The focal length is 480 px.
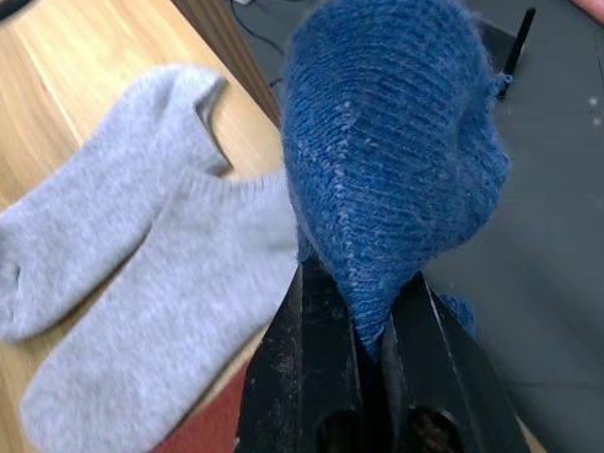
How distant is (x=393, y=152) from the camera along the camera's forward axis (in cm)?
7.0

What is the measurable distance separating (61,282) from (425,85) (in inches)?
9.57

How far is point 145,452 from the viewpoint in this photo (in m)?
0.224

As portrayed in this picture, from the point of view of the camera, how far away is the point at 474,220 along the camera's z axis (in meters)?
0.086

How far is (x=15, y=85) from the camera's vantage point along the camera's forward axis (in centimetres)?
33.4

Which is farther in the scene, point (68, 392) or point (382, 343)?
point (68, 392)

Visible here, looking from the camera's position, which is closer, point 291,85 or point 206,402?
point 291,85

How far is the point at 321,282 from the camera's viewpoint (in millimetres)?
76

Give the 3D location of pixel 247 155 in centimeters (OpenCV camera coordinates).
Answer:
(-3.0, -4.0, 26.8)

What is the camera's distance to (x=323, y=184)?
0.233 feet

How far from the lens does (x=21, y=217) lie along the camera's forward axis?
0.891 feet

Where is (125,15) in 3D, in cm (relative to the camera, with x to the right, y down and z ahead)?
(-12.4, -14.9, 33.3)

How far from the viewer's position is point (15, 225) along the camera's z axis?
0.270 metres

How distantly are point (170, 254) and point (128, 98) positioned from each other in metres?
0.105

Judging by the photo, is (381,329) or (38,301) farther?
(38,301)

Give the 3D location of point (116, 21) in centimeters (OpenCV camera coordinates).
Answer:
(-13.1, -14.4, 33.3)

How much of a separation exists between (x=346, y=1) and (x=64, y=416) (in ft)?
0.773

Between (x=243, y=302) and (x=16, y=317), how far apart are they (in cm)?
12.3

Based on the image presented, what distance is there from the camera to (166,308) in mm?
249

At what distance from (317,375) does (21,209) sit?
27.1 centimetres
